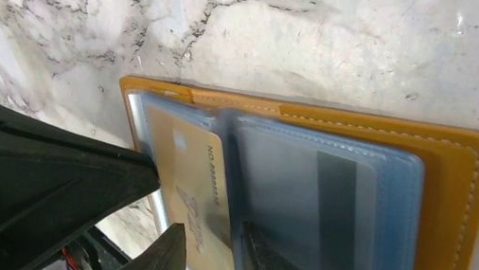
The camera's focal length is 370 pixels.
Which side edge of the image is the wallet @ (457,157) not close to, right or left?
Left
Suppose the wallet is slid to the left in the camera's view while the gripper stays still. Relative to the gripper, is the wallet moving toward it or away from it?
Toward it
